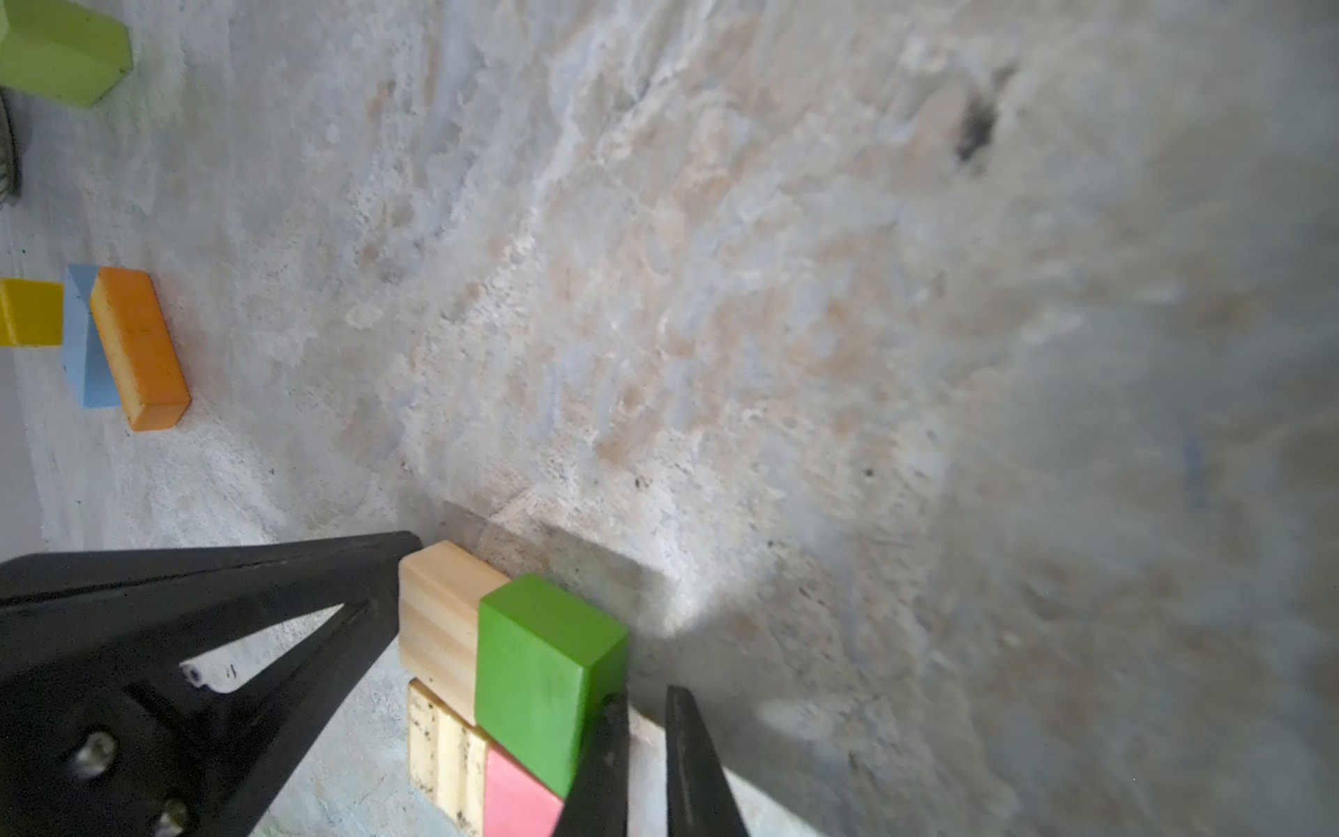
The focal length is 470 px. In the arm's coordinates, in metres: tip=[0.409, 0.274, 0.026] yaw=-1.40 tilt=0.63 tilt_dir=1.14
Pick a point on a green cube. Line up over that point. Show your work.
Green cube: pixel (542, 667)
Spot straight below the gripper: (655, 701)
Gap right in the image ≈ -0.015 m
Gap up in the image ≈ 0.012 m
Image right, in the arm's axes = (cos(yaw), sin(yaw)) = (cos(-1.40), sin(-1.40)) = (0.170, -0.985)
Image up, in the arm's axes = (-sin(yaw), cos(yaw)) = (0.985, 0.170)
Move = gap right × image right + gap up × image up = -0.015 × (0.170, -0.985) + 0.012 × (0.985, 0.170) = (0.009, 0.017) m
Target = tip + move = (0.409, 0.274) + (0.009, 0.017) = (0.418, 0.291) m
Distance to move = √(0.009² + 0.017²) = 0.019 m
Lined up already (within 0.02 m)? 0.019 < 0.02, so yes
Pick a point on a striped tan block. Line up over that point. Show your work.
Striped tan block: pixel (445, 754)
Spot straight below the gripper: (655, 701)
Gap right in the image ≈ -0.053 m
Gap up in the image ≈ -0.022 m
Image right, in the arm's axes = (cos(yaw), sin(yaw)) = (cos(-1.40), sin(-1.40)) = (0.170, -0.985)
Image up, in the arm's axes = (-sin(yaw), cos(yaw)) = (0.985, 0.170)
Move = gap right × image right + gap up × image up = -0.053 × (0.170, -0.985) + (-0.022) × (0.985, 0.170) = (-0.031, 0.048) m
Target = tip + move = (0.409, 0.274) + (-0.031, 0.048) = (0.378, 0.322) m
Distance to move = √((-0.031)² + 0.048²) = 0.057 m
Lined up already (within 0.02 m)? 0.057 ≥ 0.02, so no
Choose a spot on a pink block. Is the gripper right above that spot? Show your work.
Pink block: pixel (518, 797)
Spot straight below the gripper: (655, 701)
Gap right in the image ≈ -0.027 m
Gap up in the image ≈ -0.023 m
Image right, in the arm's axes = (cos(yaw), sin(yaw)) = (cos(-1.40), sin(-1.40)) = (0.170, -0.985)
Image up, in the arm's axes = (-sin(yaw), cos(yaw)) = (0.985, 0.170)
Move = gap right × image right + gap up × image up = -0.027 × (0.170, -0.985) + (-0.023) × (0.985, 0.170) = (-0.027, 0.023) m
Target = tip + move = (0.409, 0.274) + (-0.027, 0.023) = (0.382, 0.297) m
Distance to move = √((-0.027)² + 0.023²) = 0.035 m
Lined up (within 0.02 m)? 0.035 ≥ 0.02, so no
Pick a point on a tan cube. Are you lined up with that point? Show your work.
Tan cube: pixel (438, 616)
Spot straight below the gripper: (655, 701)
Gap right in the image ≈ -0.051 m
Gap up in the image ≈ 0.013 m
Image right, in the arm's axes = (cos(yaw), sin(yaw)) = (cos(-1.40), sin(-1.40)) = (0.170, -0.985)
Image up, in the arm's axes = (-sin(yaw), cos(yaw)) = (0.985, 0.170)
Move = gap right × image right + gap up × image up = -0.051 × (0.170, -0.985) + 0.013 × (0.985, 0.170) = (0.004, 0.052) m
Target = tip + move = (0.409, 0.274) + (0.004, 0.052) = (0.413, 0.326) m
Distance to move = √(0.004² + 0.052²) = 0.052 m
Lined up (within 0.02 m)? 0.052 ≥ 0.02, so no
